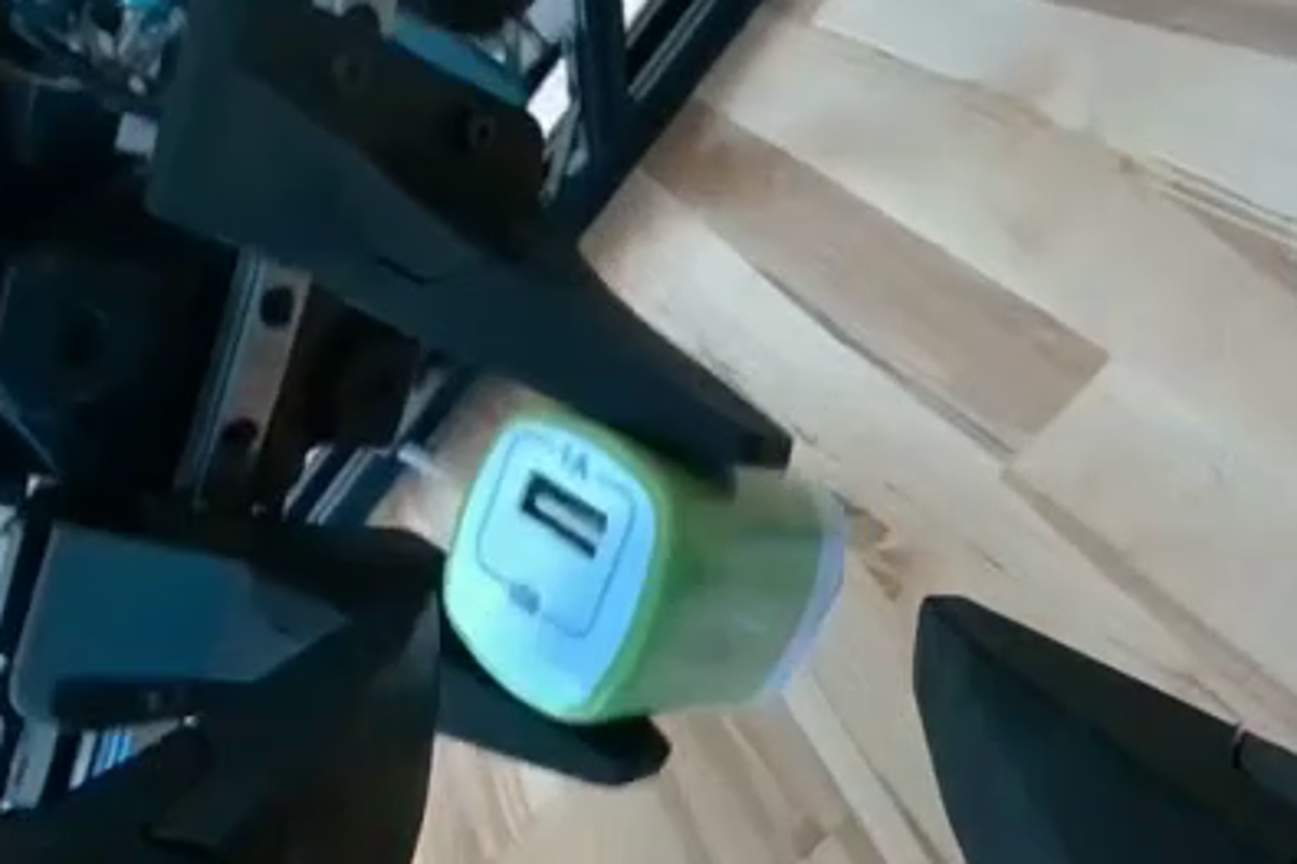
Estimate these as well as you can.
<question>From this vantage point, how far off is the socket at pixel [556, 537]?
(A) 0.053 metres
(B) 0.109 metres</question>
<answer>B</answer>
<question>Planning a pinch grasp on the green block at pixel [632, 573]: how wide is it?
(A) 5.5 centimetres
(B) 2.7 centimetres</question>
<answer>B</answer>
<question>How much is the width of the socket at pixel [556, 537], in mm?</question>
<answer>27 millimetres</answer>
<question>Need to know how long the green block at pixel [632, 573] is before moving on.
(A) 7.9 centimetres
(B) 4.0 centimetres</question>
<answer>B</answer>
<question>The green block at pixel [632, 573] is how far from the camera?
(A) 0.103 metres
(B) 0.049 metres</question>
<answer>A</answer>
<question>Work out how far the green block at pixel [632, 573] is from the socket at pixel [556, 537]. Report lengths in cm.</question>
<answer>1.0 centimetres</answer>
